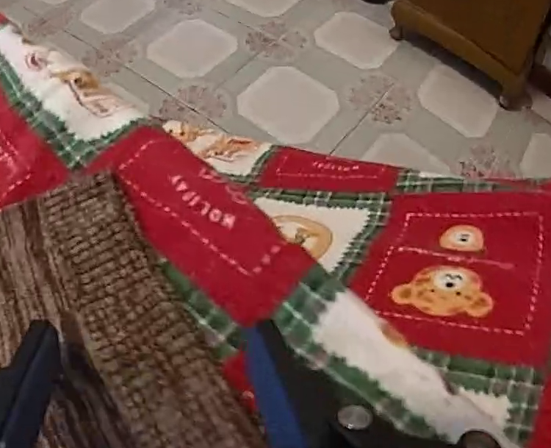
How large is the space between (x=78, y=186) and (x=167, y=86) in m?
0.917

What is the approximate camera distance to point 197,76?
1.018 metres

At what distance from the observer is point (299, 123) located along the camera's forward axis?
3.162 feet

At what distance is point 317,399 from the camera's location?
0.087 meters

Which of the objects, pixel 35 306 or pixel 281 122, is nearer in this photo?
pixel 35 306

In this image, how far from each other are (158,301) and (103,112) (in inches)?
4.36

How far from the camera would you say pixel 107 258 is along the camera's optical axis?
0.140 m

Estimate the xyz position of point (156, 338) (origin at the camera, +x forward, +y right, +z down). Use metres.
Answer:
(0.125, -0.034, 0.033)

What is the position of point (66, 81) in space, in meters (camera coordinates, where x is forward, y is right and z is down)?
(0.212, -0.108, -0.077)

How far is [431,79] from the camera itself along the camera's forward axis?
1.037 m

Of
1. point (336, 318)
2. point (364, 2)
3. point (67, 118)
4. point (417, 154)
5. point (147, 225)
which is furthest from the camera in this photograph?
point (364, 2)

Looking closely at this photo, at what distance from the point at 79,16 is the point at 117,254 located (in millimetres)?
1271

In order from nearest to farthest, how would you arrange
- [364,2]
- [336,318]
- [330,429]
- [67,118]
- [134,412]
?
[330,429], [134,412], [336,318], [67,118], [364,2]

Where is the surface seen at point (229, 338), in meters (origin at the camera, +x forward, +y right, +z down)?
(0.130, -0.013, 0.033)

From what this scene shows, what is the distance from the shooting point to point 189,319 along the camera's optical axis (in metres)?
0.131

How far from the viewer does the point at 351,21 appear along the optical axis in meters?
1.117

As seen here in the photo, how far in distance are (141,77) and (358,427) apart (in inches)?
42.18

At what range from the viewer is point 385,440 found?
0.075 m

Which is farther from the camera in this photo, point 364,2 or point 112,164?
point 364,2

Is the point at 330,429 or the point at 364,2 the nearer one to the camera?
the point at 330,429

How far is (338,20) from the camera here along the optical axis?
1116 mm

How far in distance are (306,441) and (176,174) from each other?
11.8 cm

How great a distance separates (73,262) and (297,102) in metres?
0.903
